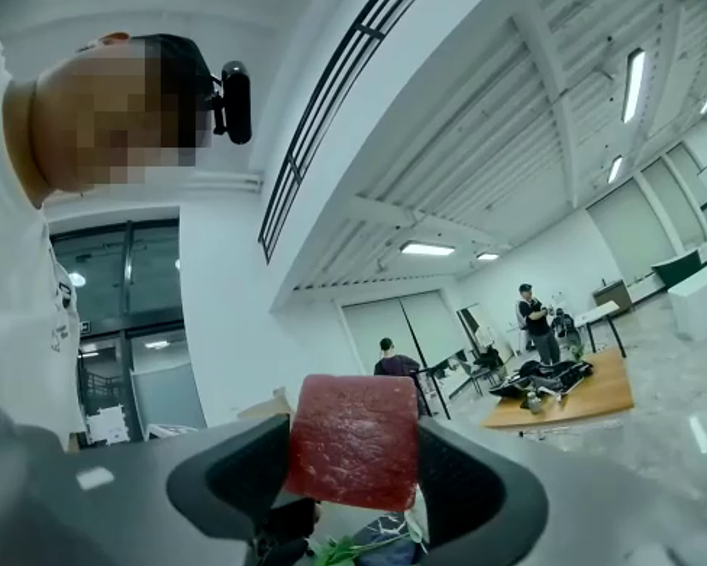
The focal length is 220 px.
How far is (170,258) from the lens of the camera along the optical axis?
3047 millimetres

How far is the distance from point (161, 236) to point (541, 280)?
8.29 metres

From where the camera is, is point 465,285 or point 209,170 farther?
point 465,285

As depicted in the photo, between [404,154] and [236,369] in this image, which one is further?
[236,369]

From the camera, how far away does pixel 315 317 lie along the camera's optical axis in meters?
3.56

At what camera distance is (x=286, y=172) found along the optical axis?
8.690 feet

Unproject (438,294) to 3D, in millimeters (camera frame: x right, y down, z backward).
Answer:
(2412, 298, -5993)

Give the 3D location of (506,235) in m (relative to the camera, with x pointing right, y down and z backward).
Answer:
(3.559, -1.203, -4.529)

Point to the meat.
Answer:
(351, 443)

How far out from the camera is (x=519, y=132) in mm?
1733

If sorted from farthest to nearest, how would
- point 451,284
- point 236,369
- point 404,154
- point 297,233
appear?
point 451,284
point 236,369
point 297,233
point 404,154

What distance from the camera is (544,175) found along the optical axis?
259.7 centimetres

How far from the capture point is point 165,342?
2504 mm

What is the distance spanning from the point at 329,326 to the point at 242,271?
1677mm

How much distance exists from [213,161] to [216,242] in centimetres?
164.9

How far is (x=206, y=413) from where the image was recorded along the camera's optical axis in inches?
84.16

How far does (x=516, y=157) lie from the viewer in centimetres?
210.2

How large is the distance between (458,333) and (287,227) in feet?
17.48
